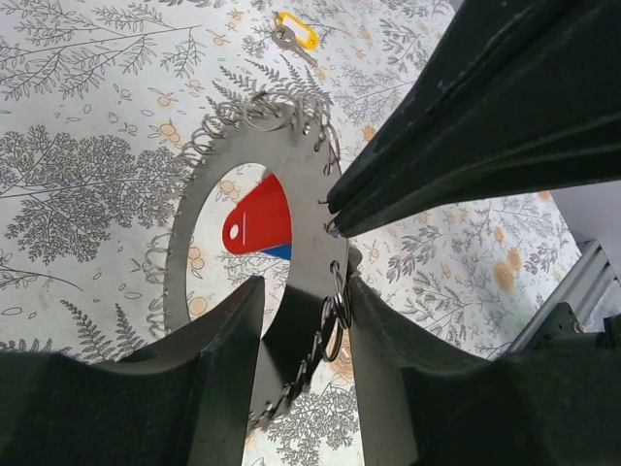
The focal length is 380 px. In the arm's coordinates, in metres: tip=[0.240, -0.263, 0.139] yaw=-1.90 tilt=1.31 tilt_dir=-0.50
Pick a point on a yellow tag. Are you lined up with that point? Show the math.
Yellow tag: at (307, 36)
Going straight down, the gripper lands at: (200, 327)
Gap right in the image ~ 0.073 m
Gap up in the image ~ 0.302 m
Image right, in the arm's axes = (cos(yaw), sin(yaw)) = (cos(-1.90), sin(-1.90)) = (-0.323, -0.946)
Image up, in the arm's axes = (-sin(yaw), cos(yaw)) = (0.946, -0.323)
Move = gap right * image right + gap up * image up = 0.073 * (-0.323, -0.946) + 0.302 * (0.946, -0.323) = (0.262, -0.167) m
Target = tip + move = (0.240, -0.263) + (0.262, -0.167) = (0.502, -0.430) m
Length of the move = sqrt(0.262**2 + (-0.167)**2) = 0.311 m
Lined up (within 0.02 m)? 0.311 >= 0.02, so no
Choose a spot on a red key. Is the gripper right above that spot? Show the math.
Red key: at (257, 225)
Going straight down, the gripper lands at: (200, 327)
Gap right in the image ~ -0.020 m (as if seen from straight overhead; perspective puts the point's pixel right of the landing spot)
Gap up in the image ~ 0.022 m
Image right, in the arm's axes = (cos(yaw), sin(yaw)) = (cos(-1.90), sin(-1.90)) = (-0.323, -0.946)
Image up, in the arm's axes = (-sin(yaw), cos(yaw)) = (0.946, -0.323)
Move = gap right * image right + gap up * image up = -0.020 * (-0.323, -0.946) + 0.022 * (0.946, -0.323) = (0.027, 0.012) m
Target = tip + move = (0.240, -0.263) + (0.027, 0.012) = (0.267, -0.251) m
Length of the move = sqrt(0.027**2 + 0.012**2) = 0.030 m
Lined up (within 0.02 m)? 0.030 >= 0.02, so no
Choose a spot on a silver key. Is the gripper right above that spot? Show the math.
Silver key: at (283, 36)
Going straight down, the gripper lands at: (200, 327)
Gap right in the image ~ 0.047 m
Gap up in the image ~ 0.286 m
Image right, in the arm's axes = (cos(yaw), sin(yaw)) = (cos(-1.90), sin(-1.90)) = (-0.323, -0.946)
Image up, in the arm's axes = (-sin(yaw), cos(yaw)) = (0.946, -0.323)
Move = gap right * image right + gap up * image up = 0.047 * (-0.323, -0.946) + 0.286 * (0.946, -0.323) = (0.255, -0.137) m
Target = tip + move = (0.240, -0.263) + (0.255, -0.137) = (0.495, -0.400) m
Length of the move = sqrt(0.255**2 + (-0.137)**2) = 0.289 m
Lined up (within 0.02 m)? 0.289 >= 0.02, so no
